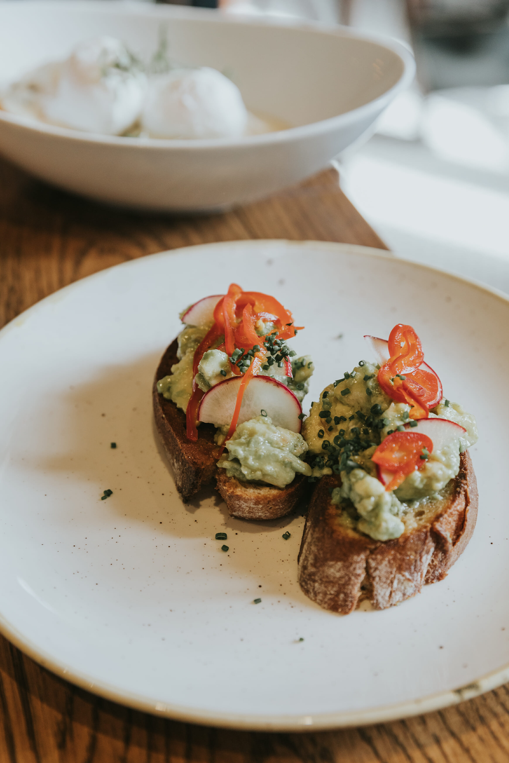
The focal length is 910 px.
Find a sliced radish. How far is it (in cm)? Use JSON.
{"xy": [251, 403], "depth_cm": 39.8}
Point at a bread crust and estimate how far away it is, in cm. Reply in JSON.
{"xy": [388, 561], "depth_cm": 36.6}
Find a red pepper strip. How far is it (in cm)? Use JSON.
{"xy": [241, 394], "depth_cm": 39.6}
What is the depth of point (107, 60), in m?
0.57
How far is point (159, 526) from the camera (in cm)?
39.5
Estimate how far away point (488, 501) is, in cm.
40.3
